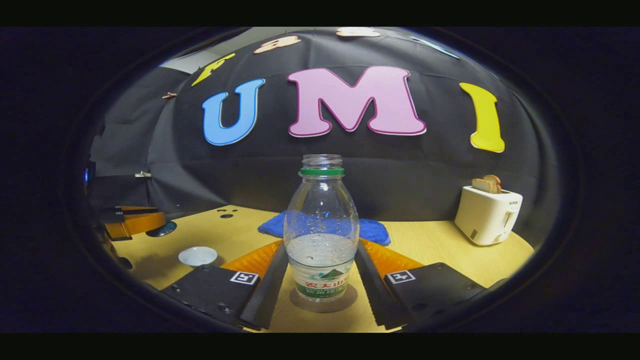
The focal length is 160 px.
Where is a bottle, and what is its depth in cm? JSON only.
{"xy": [321, 216], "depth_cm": 11.9}
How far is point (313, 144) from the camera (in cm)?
53.4
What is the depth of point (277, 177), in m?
0.611
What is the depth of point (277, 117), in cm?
52.4
